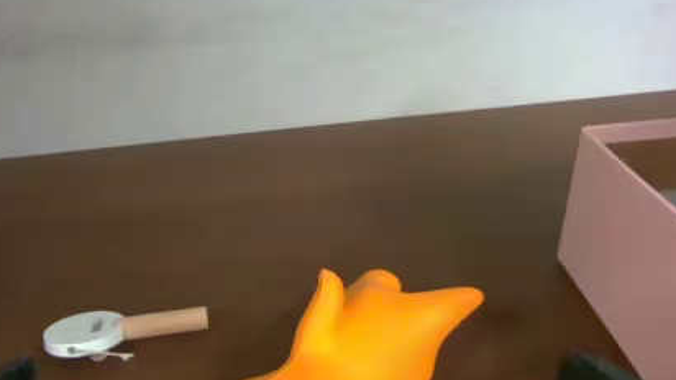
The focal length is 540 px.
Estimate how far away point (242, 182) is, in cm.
52.0
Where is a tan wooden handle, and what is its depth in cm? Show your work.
Location: (178, 321)
Opposite edges: (122, 329), (207, 317)
Apparent span = sqrt((207 - 122)^2 + (329 - 317)^2) = 86 px
Real span: about 5.3 cm
Depth = focal length * real span / apparent span = 540 * 5.3 / 86 = 33.3 cm
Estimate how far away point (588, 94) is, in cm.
61.5
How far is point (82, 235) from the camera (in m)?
0.464
